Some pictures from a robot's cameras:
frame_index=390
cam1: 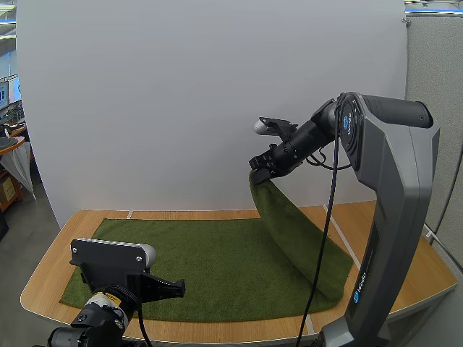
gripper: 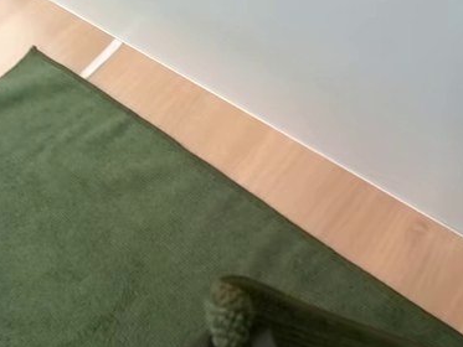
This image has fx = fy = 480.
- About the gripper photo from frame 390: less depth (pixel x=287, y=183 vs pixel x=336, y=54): pixel x=336, y=54
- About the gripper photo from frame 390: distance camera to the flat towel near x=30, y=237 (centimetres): 38.6
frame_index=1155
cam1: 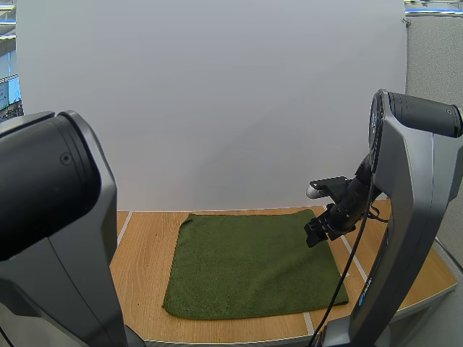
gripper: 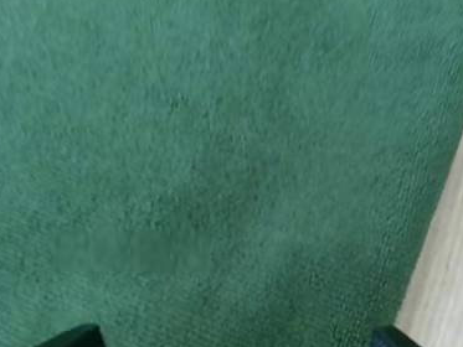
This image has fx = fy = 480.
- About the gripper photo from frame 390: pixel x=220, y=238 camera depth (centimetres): 32.7
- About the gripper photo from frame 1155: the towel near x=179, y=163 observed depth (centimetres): 18.4
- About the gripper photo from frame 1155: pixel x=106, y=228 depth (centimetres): 18.3
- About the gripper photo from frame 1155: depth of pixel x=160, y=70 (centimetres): 19.5
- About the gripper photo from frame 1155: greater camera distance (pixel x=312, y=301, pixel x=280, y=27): pixel x=280, y=27
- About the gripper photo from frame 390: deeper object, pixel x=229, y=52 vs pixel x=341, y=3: pixel x=229, y=52
